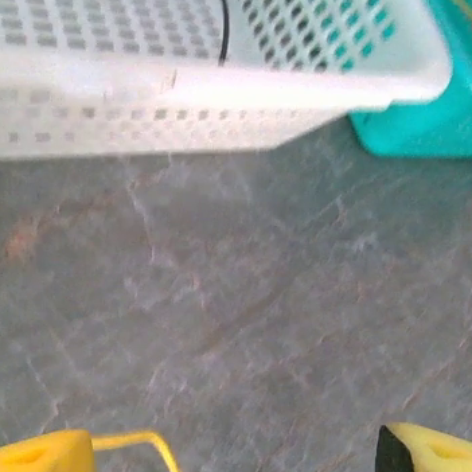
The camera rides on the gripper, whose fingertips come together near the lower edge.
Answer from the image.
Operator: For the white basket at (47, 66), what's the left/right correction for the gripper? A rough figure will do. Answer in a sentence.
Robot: Taken left-right from the claw, the white basket is located 5 centimetres left.
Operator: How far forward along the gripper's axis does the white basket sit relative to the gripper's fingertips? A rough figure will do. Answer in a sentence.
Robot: The remaining forward travel before the fingers are even with the white basket is 9 centimetres.
